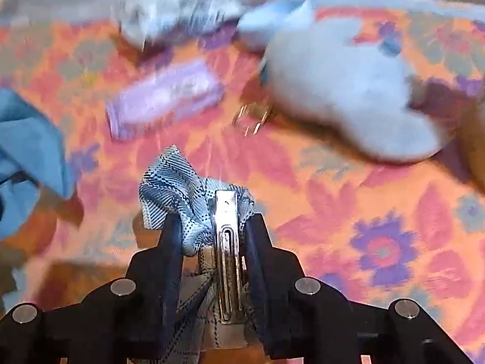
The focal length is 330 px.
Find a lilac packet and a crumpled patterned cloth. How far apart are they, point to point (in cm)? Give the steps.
Lilac packet: at (164, 98), depth ≈ 22.3 cm
Crumpled patterned cloth: at (174, 8), depth ≈ 27.5 cm
Offset in the image plane ≈ 8.9 cm
Depth offset = 27.5 - 22.3 = 5.2 cm
Straight-line distance = sqrt(offset in the image plane^2 + depth offset^2) = sqrt(8.9^2 + 5.2^2) = 10.3 cm
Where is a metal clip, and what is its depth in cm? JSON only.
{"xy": [227, 254], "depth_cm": 10.7}
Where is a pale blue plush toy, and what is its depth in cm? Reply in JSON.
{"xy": [344, 88], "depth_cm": 17.9}
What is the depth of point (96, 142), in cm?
23.7
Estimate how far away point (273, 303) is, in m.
0.072
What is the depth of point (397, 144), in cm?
17.0
